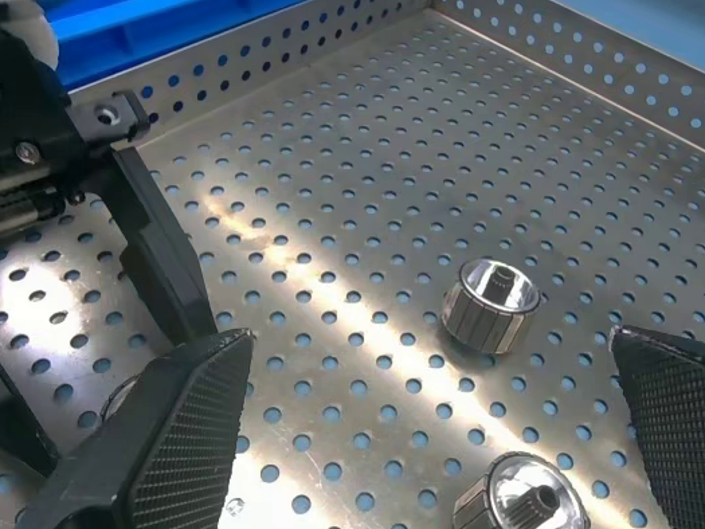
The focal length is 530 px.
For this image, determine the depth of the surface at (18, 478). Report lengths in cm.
18
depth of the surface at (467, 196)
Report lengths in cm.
30
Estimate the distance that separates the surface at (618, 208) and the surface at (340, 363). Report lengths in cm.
20
